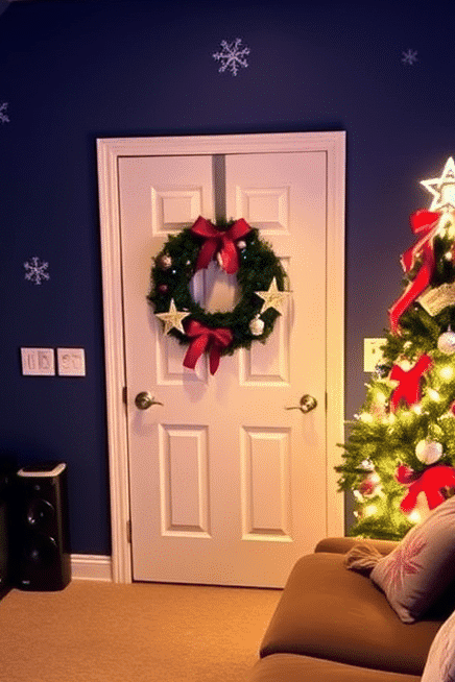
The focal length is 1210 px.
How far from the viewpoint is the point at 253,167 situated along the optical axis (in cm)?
512

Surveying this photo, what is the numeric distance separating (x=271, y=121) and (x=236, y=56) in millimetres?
303

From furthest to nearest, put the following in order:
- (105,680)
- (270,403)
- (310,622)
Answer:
(270,403) > (105,680) > (310,622)

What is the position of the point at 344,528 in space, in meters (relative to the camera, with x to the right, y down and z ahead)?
(0.52, 0.83, 5.31)

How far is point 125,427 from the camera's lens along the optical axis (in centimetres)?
544

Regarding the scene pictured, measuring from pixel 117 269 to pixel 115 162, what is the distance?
0.46m

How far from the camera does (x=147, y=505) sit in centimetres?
547

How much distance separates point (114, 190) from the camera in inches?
207

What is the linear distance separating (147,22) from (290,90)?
673mm

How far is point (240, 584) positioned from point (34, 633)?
100 cm

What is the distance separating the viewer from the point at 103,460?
216 inches

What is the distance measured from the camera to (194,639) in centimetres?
486

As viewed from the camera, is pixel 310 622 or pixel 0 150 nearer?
pixel 310 622

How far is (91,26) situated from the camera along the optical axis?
5179 millimetres

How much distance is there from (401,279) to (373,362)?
365 millimetres

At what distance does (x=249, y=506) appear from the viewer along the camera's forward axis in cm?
538

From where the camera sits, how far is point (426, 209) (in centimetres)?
494

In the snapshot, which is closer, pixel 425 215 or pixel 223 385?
pixel 425 215

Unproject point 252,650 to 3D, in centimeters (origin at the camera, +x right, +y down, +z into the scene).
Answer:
(10, 123, 475)

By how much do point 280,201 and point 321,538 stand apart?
1488 mm

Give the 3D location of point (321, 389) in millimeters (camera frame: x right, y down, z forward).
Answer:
(406, 211, 5216)

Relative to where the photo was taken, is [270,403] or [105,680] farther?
[270,403]

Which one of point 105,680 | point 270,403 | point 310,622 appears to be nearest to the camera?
point 310,622
